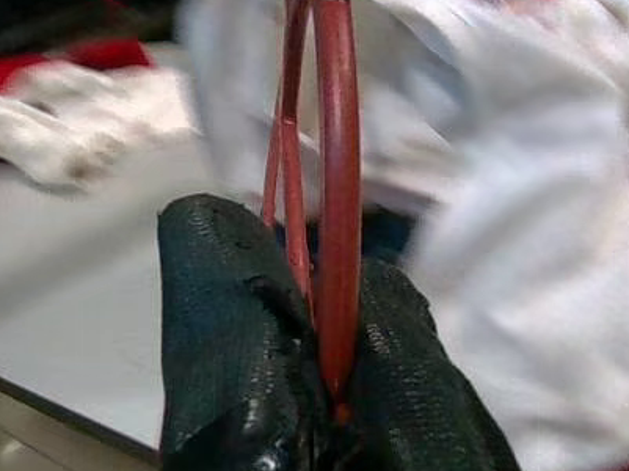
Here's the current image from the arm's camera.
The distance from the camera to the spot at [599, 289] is 23 cm.
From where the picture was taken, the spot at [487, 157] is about 26 cm away.
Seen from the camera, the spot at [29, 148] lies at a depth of 62 cm.
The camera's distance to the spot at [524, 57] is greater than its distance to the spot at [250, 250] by 18 cm.
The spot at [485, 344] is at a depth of 25 cm.
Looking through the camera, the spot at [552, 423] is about 23 cm away.
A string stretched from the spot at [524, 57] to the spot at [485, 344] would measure 11 cm.
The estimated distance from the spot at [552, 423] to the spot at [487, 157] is 10 cm.
